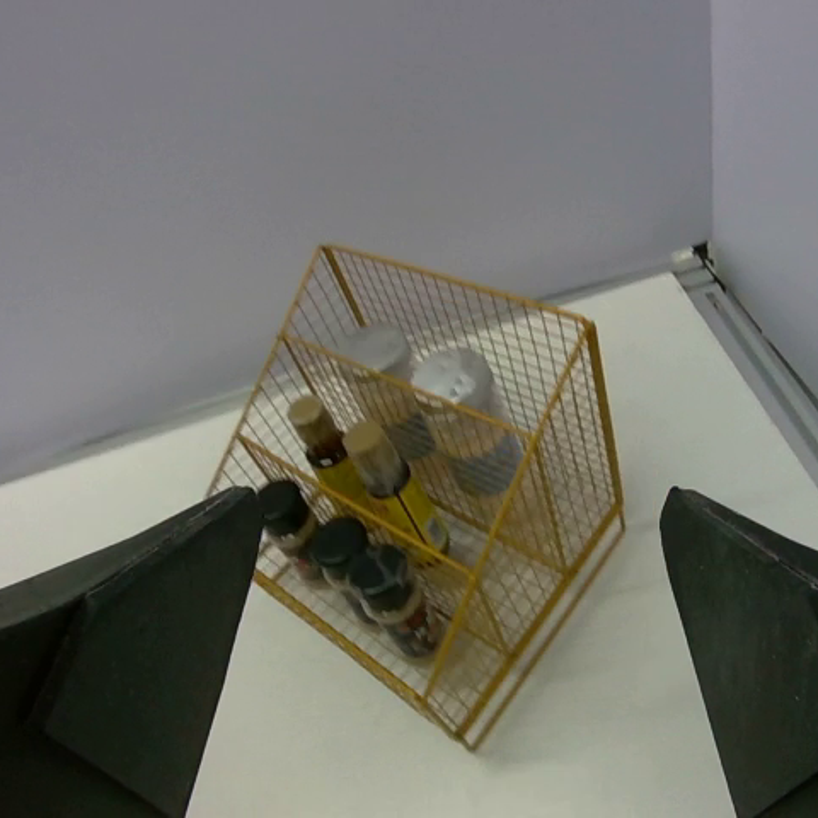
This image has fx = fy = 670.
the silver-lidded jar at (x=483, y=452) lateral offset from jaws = right by 18 millimeters
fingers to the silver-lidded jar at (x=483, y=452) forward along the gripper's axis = 211 millimeters
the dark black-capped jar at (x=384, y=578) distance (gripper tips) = 294 millimeters
